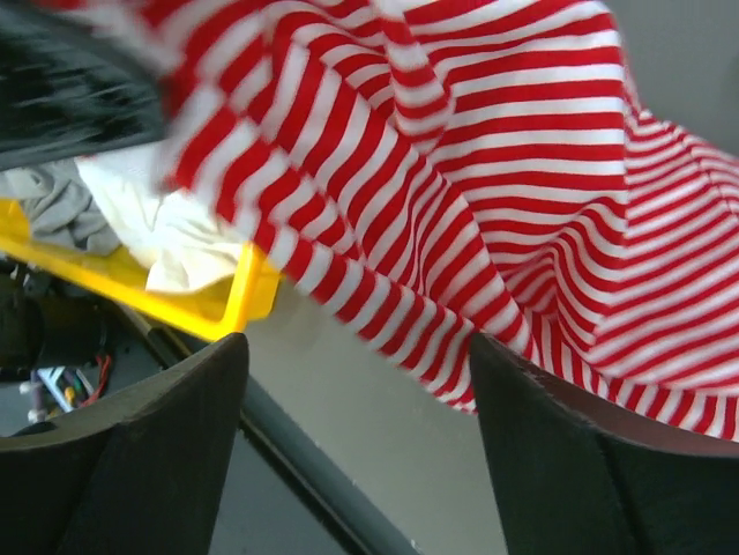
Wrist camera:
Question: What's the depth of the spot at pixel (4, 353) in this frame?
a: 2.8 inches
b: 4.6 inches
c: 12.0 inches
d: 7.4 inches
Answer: c

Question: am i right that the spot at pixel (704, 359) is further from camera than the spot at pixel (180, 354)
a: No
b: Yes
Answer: a

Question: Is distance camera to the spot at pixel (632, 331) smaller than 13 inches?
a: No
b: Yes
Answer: b

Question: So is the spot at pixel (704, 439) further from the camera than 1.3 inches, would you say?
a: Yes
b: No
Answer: a

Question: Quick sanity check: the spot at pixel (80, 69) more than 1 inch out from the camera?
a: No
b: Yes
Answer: b

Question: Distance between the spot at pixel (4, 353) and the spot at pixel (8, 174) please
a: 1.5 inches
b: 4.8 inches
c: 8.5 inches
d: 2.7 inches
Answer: c

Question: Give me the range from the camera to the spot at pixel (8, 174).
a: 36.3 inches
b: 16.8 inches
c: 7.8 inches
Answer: b

